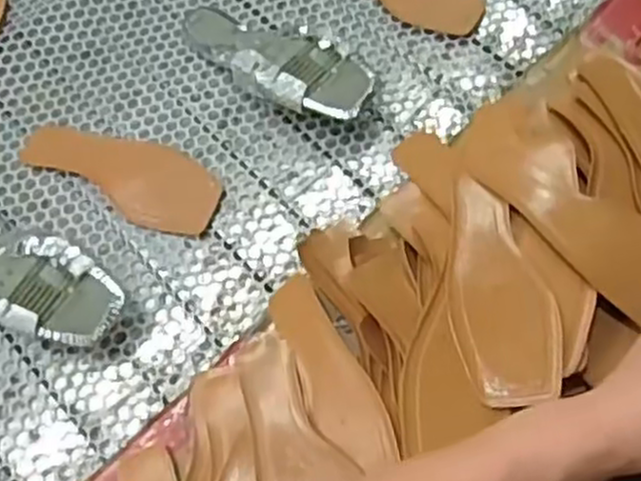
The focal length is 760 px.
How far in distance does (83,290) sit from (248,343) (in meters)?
0.149

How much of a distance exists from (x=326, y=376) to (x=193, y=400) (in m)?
0.113

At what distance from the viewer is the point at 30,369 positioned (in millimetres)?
699

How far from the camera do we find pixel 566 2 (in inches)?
29.67

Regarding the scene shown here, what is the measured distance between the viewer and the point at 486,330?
21.61 inches

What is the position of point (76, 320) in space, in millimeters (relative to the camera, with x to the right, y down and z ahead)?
(-204, 67, 663)

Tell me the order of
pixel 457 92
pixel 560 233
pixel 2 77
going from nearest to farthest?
pixel 560 233, pixel 457 92, pixel 2 77

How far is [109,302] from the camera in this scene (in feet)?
2.181

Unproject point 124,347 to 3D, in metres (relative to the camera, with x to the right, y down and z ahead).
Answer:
(-0.171, 0.094, 0.690)

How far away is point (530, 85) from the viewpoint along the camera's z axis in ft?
2.267

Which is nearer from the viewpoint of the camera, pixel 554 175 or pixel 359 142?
pixel 554 175

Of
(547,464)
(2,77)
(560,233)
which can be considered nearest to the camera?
(547,464)

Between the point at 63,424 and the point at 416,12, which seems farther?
the point at 416,12

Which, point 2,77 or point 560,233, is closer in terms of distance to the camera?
point 560,233

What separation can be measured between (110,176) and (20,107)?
0.133 m

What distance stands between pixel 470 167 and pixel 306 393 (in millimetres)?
230

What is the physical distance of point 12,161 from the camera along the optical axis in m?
0.781

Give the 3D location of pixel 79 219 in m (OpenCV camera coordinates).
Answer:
(-0.227, -0.020, 0.744)

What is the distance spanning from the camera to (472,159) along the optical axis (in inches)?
25.03

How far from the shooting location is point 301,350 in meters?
0.617

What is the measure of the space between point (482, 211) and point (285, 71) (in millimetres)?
237

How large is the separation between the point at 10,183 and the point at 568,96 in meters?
0.542

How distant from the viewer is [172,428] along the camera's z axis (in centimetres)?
63.1
